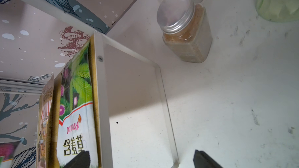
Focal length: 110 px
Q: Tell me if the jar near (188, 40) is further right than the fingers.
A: yes
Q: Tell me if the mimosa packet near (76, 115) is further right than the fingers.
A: no
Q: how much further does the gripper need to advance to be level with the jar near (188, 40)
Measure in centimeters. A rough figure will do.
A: roughly 10 cm
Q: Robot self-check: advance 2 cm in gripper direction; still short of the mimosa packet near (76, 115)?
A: yes
